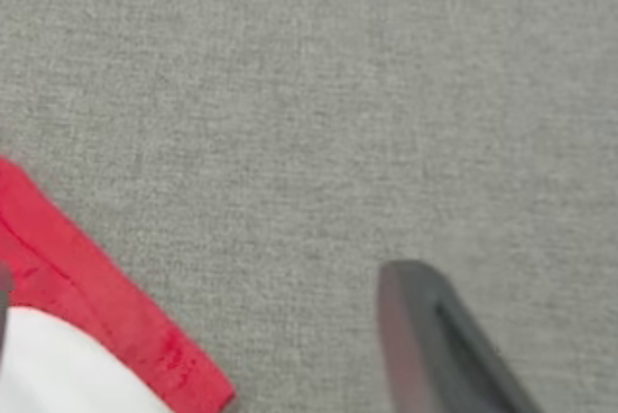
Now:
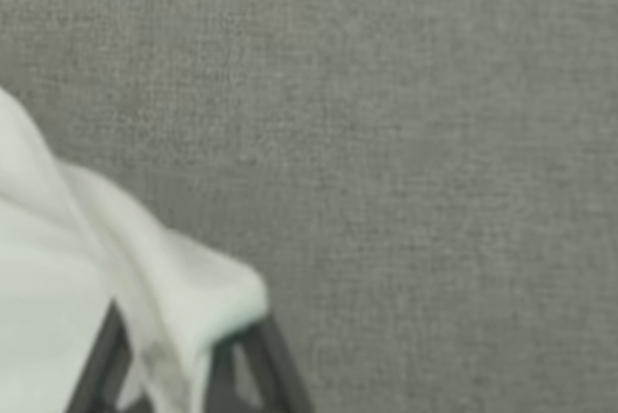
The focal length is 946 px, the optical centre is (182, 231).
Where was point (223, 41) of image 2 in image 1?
[440, 0]
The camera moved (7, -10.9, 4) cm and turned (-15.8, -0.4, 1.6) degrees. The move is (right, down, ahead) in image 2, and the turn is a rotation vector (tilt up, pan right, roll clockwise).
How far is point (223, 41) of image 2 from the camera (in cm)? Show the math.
In image 1: (440, 0)
Lens distortion: small
Without the rotation = (440, 0) rotated by (15.8, 0.4, -1.6) degrees = (467, -314)
Shift in y = -314 - 41 = -355 px
Pixels from centre = -314 - 231 = -545 px
Depth = (focal length * move down - pixels from centre * move ahead) / shift = (946 * (-10.9) - (-545) * 4) / (-355) = (-10311.4 - (-2180)) / (-355) = -8131.4 / (-355) = 22.9 cm
